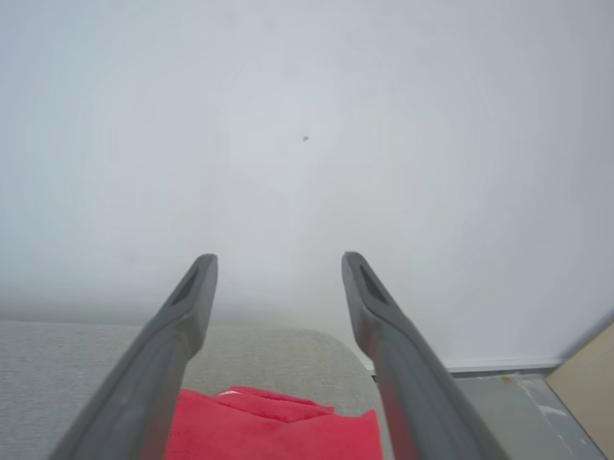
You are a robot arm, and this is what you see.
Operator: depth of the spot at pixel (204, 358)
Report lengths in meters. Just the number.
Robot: 0.312
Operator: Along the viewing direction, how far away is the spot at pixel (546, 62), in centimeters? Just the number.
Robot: 39.5
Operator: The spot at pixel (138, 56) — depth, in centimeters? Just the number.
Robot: 30.8
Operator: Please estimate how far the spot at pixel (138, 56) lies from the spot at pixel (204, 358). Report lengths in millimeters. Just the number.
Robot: 313
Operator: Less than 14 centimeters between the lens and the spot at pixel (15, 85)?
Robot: No
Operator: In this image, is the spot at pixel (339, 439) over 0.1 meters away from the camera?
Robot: Yes
